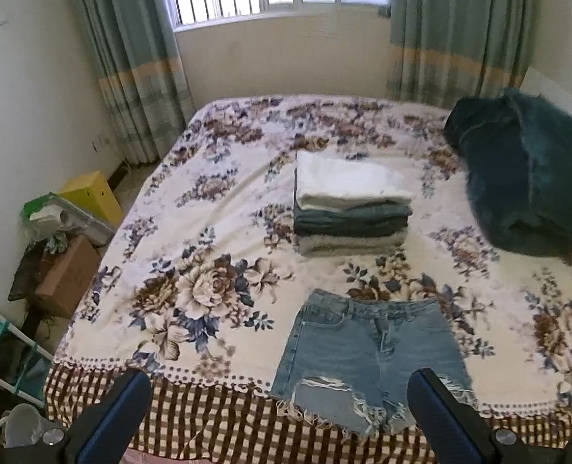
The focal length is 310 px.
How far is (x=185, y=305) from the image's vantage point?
0.79 metres

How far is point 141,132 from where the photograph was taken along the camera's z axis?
205.8cm

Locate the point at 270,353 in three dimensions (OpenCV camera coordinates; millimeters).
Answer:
(-34, 276, 676)

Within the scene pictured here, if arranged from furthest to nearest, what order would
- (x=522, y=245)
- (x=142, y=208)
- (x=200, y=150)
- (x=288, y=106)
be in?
(x=288, y=106) > (x=200, y=150) > (x=142, y=208) > (x=522, y=245)

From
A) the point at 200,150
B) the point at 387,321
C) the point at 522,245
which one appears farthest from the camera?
the point at 200,150

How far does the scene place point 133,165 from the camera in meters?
2.29

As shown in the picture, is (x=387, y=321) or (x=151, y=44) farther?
(x=151, y=44)

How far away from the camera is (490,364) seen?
612mm

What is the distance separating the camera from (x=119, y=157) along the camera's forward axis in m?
2.19

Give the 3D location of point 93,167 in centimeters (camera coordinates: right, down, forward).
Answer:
(-134.5, -51.0, 189.7)

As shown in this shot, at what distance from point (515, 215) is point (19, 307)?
2238 millimetres

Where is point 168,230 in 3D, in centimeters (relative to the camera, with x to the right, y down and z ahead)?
(-39.4, -1.4, 101.0)

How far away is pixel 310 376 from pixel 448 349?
34.8 centimetres

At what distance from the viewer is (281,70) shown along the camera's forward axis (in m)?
1.79

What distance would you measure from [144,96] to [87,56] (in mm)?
583

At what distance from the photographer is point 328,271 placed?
2.766 ft

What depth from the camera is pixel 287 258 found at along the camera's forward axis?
0.88 meters

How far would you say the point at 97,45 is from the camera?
153.6cm

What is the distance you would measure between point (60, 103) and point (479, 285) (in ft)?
7.58

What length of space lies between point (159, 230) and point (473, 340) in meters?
1.02

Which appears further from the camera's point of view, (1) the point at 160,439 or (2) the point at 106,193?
(2) the point at 106,193

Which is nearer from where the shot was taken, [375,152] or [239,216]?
[239,216]

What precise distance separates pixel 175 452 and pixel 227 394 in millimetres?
184
